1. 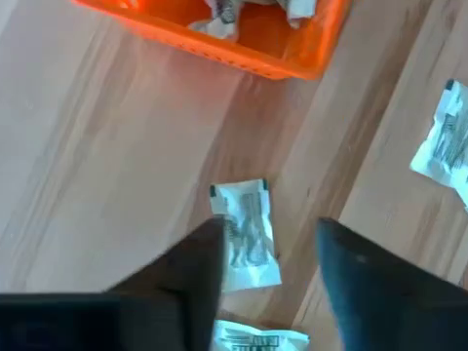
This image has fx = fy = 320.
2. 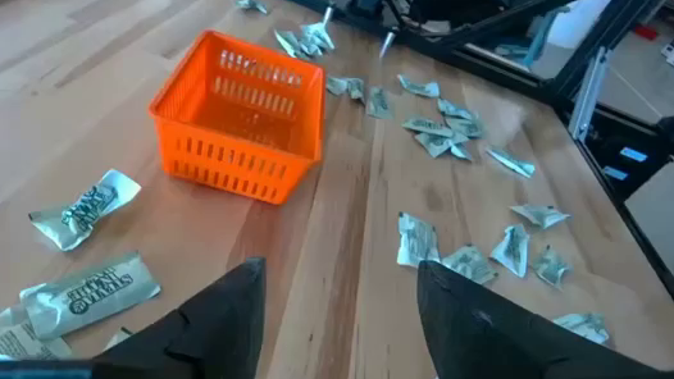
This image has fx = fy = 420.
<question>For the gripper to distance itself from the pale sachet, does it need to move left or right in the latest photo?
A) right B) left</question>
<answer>A</answer>
